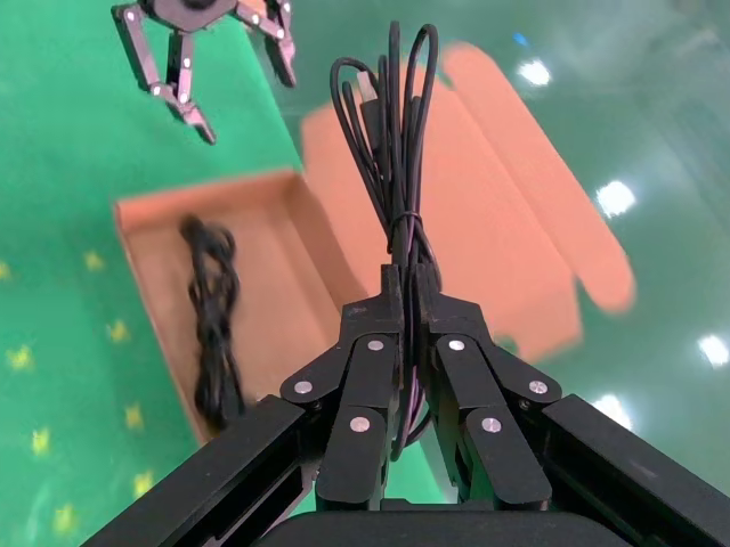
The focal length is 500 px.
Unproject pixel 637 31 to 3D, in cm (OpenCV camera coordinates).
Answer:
(97.2, -86.6, 174.6)

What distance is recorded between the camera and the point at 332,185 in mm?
496

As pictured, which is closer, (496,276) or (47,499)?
(47,499)

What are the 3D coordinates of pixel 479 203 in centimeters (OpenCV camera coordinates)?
(10.7, -6.5, 46.1)

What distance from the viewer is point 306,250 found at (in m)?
0.53

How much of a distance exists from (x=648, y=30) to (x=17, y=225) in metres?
2.08

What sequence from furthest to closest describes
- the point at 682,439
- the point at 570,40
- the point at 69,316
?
the point at 570,40 > the point at 682,439 > the point at 69,316

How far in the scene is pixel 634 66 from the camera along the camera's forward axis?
1.62 metres

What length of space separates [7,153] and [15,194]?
0.149 feet

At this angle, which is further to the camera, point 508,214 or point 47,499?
point 508,214

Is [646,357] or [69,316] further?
[646,357]

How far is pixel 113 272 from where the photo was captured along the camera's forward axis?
0.45 metres

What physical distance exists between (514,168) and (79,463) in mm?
437

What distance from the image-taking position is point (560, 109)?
1.45 meters

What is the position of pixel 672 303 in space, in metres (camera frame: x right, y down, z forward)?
(0.620, 0.061, 0.981)

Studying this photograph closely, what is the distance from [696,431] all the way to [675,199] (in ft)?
2.14

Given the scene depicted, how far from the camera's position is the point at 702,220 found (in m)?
1.24

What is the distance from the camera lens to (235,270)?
0.49 metres

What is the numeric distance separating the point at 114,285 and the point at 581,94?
149.4cm

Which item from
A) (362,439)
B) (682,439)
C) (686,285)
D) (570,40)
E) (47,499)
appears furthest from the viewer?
(570,40)

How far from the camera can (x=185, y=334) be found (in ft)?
1.47

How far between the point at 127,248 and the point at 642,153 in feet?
4.58

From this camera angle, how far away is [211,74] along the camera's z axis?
0.60 metres
